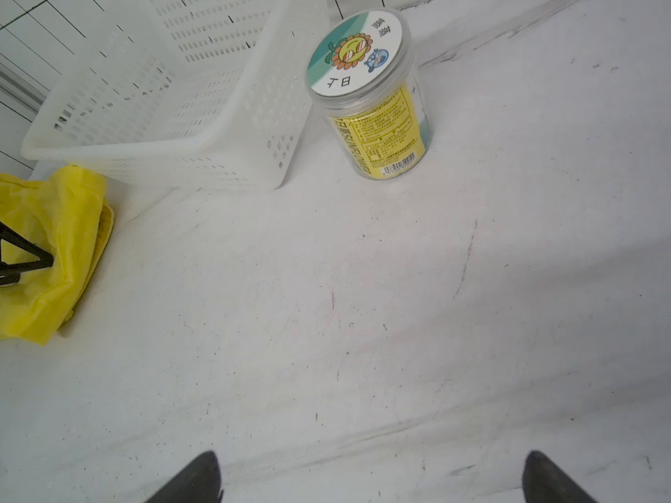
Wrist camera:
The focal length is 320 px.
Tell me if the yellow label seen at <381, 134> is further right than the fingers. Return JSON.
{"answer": true}
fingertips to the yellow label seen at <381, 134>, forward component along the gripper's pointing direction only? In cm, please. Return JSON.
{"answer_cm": 20.5}
